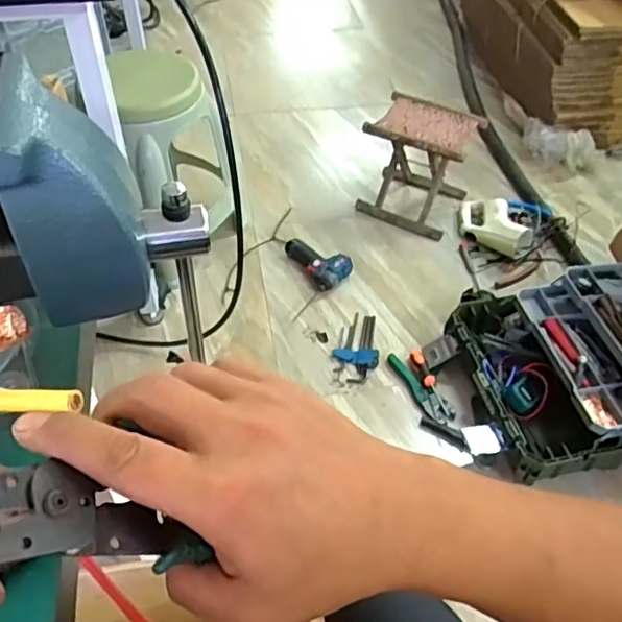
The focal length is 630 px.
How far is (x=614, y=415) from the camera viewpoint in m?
1.288

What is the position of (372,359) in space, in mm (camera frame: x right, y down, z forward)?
(150, 119, 1552)

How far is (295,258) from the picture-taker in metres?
1.784

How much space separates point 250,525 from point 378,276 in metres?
1.593

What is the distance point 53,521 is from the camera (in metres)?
0.212

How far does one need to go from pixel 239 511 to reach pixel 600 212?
6.974ft

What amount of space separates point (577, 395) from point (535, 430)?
121 millimetres

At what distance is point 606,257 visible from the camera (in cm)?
177.2

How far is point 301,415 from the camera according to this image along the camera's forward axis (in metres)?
0.251

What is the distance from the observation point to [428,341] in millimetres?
1612

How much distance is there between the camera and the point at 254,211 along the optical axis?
6.450 ft

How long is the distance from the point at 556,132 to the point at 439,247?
65.5cm

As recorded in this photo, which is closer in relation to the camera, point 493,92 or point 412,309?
point 412,309

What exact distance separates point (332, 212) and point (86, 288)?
5.359ft

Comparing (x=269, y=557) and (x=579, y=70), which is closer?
(x=269, y=557)

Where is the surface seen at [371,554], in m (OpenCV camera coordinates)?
(0.022, 0.090, 0.233)

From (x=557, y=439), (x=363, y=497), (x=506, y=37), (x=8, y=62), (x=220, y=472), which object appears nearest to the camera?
(x=220, y=472)

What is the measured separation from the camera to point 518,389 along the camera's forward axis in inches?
54.25

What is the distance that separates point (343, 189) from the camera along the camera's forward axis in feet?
6.891

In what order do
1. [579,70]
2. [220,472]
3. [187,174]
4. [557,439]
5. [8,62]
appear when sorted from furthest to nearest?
1. [579,70]
2. [187,174]
3. [557,439]
4. [8,62]
5. [220,472]

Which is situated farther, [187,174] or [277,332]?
[187,174]

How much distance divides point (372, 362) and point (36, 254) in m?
1.225

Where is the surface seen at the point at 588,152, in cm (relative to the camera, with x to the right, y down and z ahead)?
(96.7, -55.2, 220.5)
